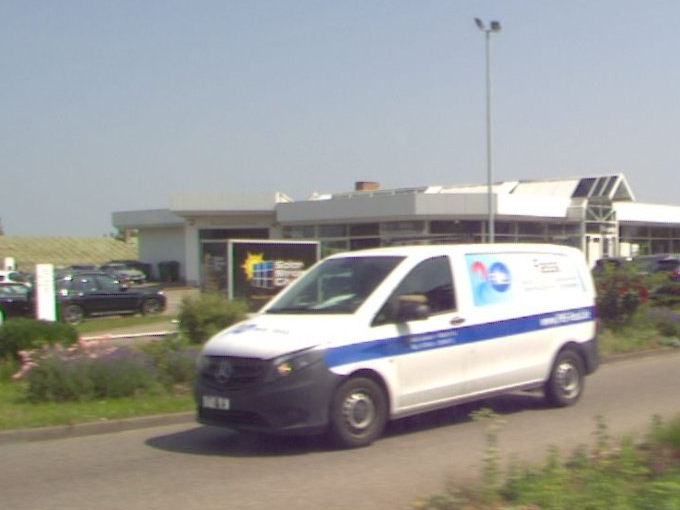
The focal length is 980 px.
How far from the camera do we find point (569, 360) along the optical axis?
11249 millimetres

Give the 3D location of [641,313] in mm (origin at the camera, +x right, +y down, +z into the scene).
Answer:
(5940, 1095, 18725)

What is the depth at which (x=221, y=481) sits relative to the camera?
7.91 m

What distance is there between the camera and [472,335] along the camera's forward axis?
33.3ft

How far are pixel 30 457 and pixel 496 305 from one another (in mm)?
4741

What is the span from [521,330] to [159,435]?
395 centimetres

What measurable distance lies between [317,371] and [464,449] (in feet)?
4.89

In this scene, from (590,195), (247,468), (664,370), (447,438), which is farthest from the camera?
(590,195)

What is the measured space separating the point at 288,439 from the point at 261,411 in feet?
3.31

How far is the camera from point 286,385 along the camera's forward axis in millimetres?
8983

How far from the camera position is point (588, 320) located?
37.7 ft

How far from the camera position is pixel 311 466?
836cm

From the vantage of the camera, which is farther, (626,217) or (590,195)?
(626,217)

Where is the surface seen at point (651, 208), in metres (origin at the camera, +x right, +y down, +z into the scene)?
(19.29, -2.84, 58.88)

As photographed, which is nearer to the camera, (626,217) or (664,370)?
(664,370)

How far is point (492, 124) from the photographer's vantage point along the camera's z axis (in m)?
32.8

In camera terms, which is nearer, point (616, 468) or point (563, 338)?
point (616, 468)

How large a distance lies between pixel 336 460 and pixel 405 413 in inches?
44.6

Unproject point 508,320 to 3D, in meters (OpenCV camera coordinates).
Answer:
(1.83, 0.69, 10.52)

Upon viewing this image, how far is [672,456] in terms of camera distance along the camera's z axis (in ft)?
20.7

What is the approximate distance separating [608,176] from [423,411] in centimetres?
4539

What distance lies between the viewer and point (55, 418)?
11.2 metres

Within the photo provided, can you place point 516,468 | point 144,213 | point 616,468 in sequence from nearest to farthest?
point 616,468
point 516,468
point 144,213
